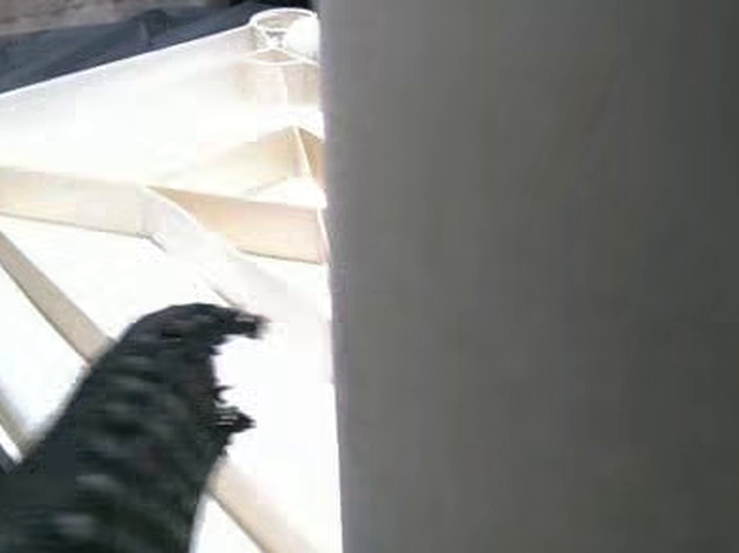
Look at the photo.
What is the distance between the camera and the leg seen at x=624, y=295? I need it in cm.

From where the picture was taken, the leg seen at x=624, y=295 is about 5.2cm away.

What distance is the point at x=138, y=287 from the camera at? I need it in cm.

The point at x=138, y=287 sits 33.3cm from the camera.

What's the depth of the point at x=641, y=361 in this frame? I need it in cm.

The point at x=641, y=361 is at a depth of 5.3cm.

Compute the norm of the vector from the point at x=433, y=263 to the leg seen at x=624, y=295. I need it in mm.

The segment joining the point at x=433, y=263 and the leg seen at x=624, y=295 has a length of 15mm.

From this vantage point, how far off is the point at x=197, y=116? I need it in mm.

The distance from the camera to the point at x=197, y=116 is 487mm.

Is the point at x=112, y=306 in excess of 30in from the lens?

No.

